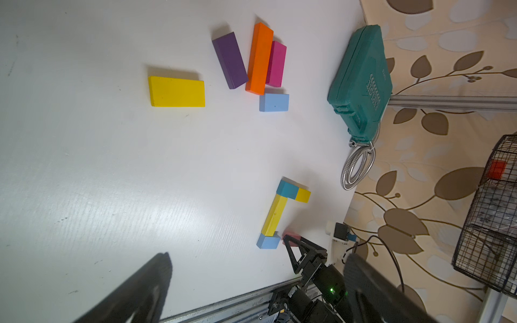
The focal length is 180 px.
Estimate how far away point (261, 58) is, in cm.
27.1
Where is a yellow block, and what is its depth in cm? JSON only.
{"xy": [173, 92], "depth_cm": 20.6}
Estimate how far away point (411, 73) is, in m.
0.607
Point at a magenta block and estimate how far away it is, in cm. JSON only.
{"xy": [277, 58], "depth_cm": 29.0}
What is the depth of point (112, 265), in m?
0.223
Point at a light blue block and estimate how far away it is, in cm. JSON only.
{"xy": [273, 102], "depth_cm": 30.8}
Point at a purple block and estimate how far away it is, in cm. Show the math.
Location: (225, 44)
Edges: (220, 64), (241, 57)
Span in pixels = √((241 − 220)² + (64 − 57)²) = 22 px
Real span ≈ 3.1 cm
Depth = focal length × real span / span in pixels = 180 × 3.1 / 22 = 25.4 cm
